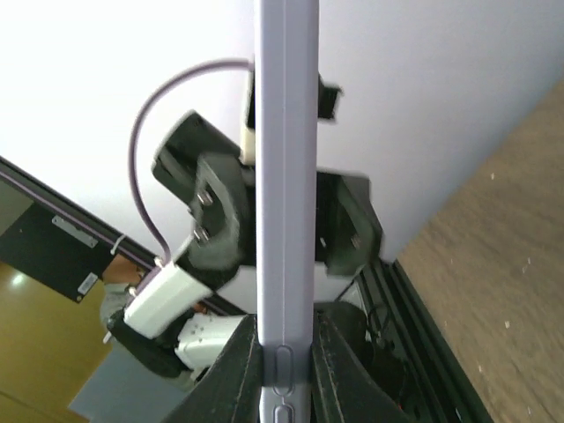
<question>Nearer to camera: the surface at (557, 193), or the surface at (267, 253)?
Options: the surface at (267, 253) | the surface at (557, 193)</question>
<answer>the surface at (267, 253)</answer>
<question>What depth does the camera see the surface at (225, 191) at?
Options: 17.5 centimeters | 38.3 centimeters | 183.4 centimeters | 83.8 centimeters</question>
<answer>17.5 centimeters</answer>
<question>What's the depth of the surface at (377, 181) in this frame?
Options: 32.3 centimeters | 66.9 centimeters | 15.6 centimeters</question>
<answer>66.9 centimeters</answer>
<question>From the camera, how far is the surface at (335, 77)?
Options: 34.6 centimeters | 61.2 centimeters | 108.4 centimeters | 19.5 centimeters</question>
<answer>61.2 centimeters</answer>
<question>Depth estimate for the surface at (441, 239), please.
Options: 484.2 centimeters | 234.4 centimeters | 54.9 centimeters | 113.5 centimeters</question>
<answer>54.9 centimeters</answer>
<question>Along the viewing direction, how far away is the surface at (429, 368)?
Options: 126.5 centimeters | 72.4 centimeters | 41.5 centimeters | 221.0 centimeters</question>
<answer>41.5 centimeters</answer>
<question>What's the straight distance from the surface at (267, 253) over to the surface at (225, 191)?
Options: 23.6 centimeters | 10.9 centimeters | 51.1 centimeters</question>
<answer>10.9 centimeters</answer>
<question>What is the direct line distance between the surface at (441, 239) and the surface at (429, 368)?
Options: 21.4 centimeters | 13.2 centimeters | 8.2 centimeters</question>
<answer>21.4 centimeters</answer>
